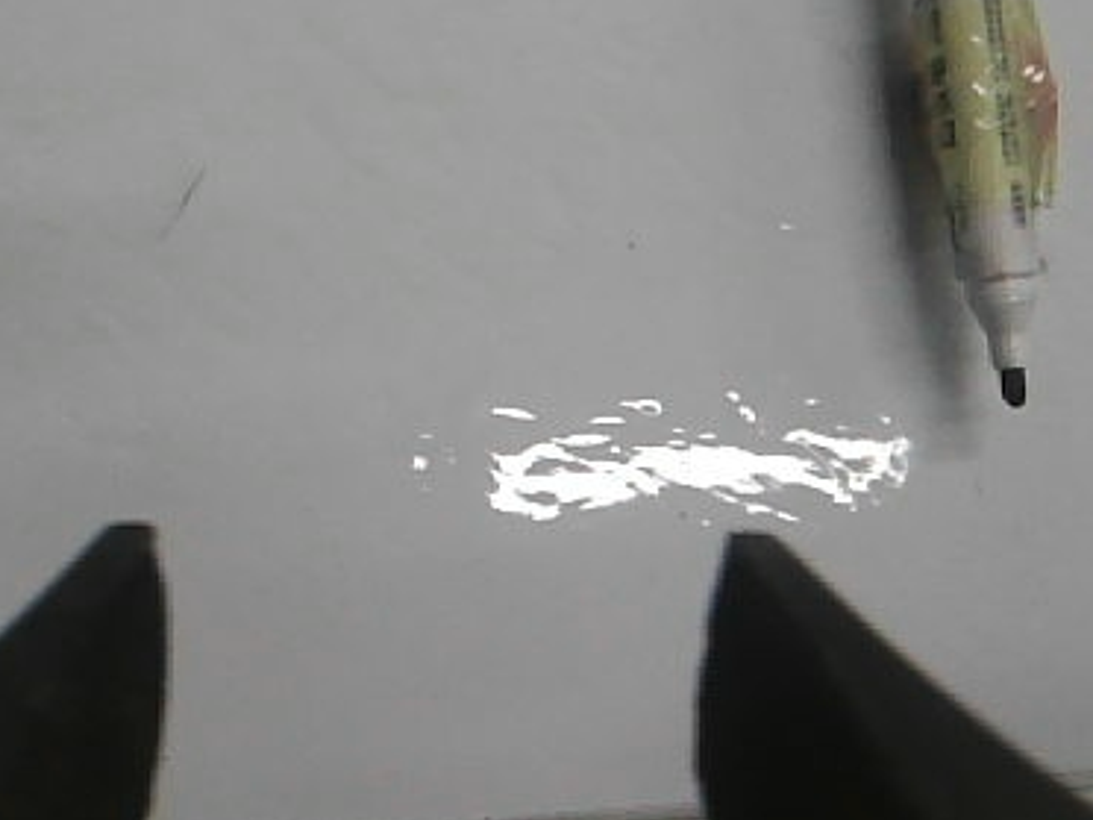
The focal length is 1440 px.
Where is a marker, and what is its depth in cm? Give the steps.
Pixel: (988, 92)
Endpoints: (919, 90), (1046, 64)
Size in the image = √((1046 - 919)² + (90 - 64)²) = 130 px
Actual size ≈ 2.5 cm
Distance = focal length × actual size / size in the image = 1440 × 2.5 / 130 = 27.7 cm
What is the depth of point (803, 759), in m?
0.092
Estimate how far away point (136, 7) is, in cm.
29.9
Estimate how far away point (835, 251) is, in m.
0.301
